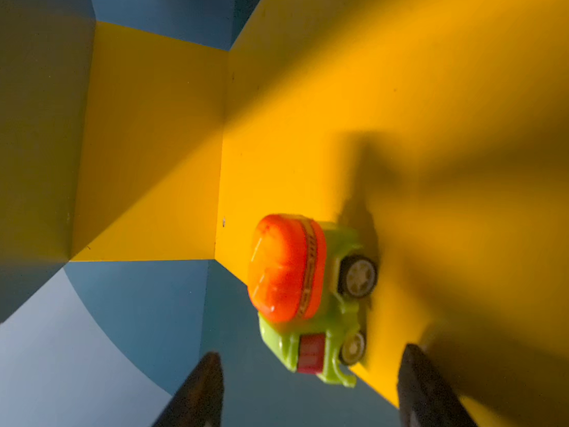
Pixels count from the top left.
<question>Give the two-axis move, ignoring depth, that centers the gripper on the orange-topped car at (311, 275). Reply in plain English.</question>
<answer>In its own frame, the gripper should go toward the orange-topped car at (311, 275) by 0.2 centimetres right and 2.0 centimetres up.</answer>
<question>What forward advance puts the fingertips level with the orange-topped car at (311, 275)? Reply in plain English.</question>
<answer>Along where the gripper points, the separation between its tips and the orange-topped car at (311, 275) is 1.4 centimetres.</answer>
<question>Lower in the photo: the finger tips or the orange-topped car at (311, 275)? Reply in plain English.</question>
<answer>The finger tips are lower in the photo.</answer>
